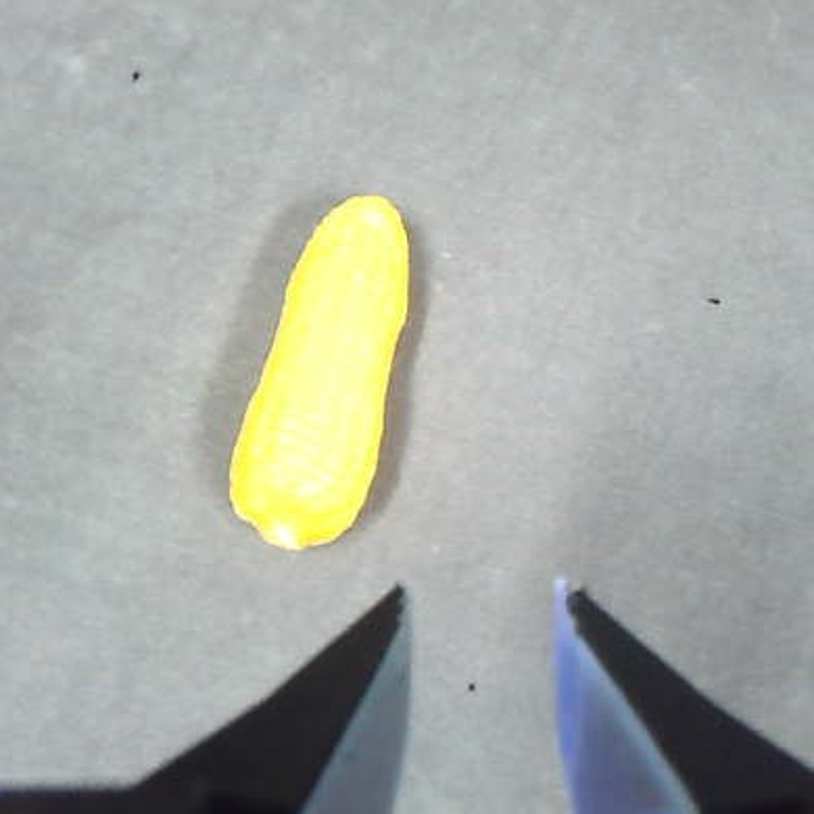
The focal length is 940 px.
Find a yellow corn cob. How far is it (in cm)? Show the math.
Location: (305, 449)
Edges: (270, 353), (384, 388)
Size in the image = sqrt((384 - 270)**2 + (388 - 353)**2) = 119 px
Actual size ~ 3.9 cm
Depth = focal length * actual size / size in the image = 940 * 3.9 / 119 = 30.8 cm
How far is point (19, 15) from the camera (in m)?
0.369
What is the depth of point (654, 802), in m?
0.086
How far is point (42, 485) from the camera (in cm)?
31.0
